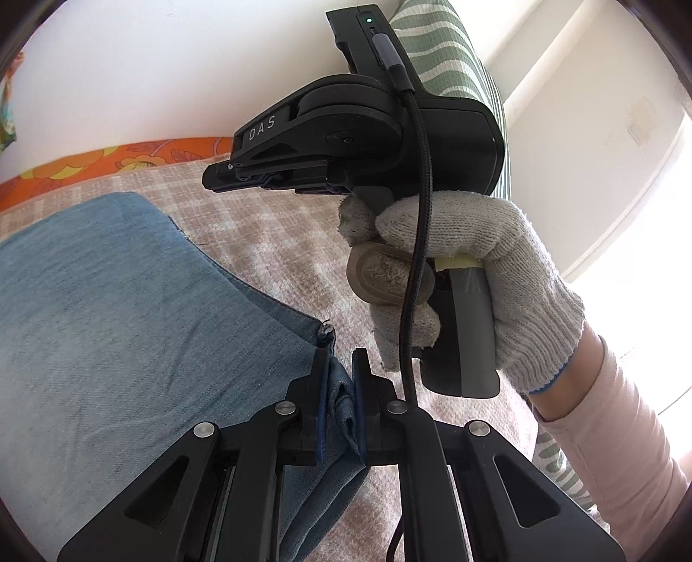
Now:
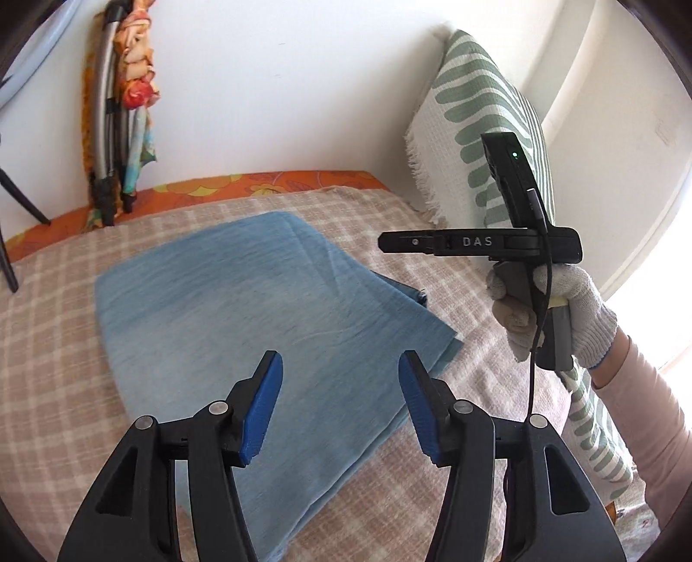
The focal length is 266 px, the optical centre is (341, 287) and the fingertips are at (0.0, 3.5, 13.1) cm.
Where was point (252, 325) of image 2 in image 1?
[35, 399]
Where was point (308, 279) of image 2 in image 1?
[118, 310]
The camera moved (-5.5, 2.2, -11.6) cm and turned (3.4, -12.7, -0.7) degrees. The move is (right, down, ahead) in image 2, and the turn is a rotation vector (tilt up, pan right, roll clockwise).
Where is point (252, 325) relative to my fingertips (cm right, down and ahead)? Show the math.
Match in image 1: (35, 399)
Lens distortion: too large to triangulate
Depth ≈ 18.5 cm
Right of the camera ≈ -6.4 cm
Down from the camera ≈ 2.8 cm
From the fingertips = (right, down, depth) - fingertips = (-6.4, 2.8, 18.5) - (0.0, 3.5, 13.1) = (-6.4, -0.7, 5.4) cm
Between the fingers? no
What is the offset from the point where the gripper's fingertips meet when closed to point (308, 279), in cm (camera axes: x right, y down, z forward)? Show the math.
Match in image 1: (118, 310)
Lens distortion: too large to triangulate
Depth ≈ 22.8 cm
Right of the camera = (x - centre x) · depth / focal length = (308 - 341) · 22.8 / 266 = -2.8 cm
Down from the camera = (y - centre y) · depth / focal length = (279 - 287) · 22.8 / 266 = -0.7 cm
From the fingertips = (right, down, depth) - fingertips = (-2.8, -0.7, 22.8) - (0.0, 3.5, 13.1) = (-2.8, -4.2, 9.7) cm
Between the fingers? no
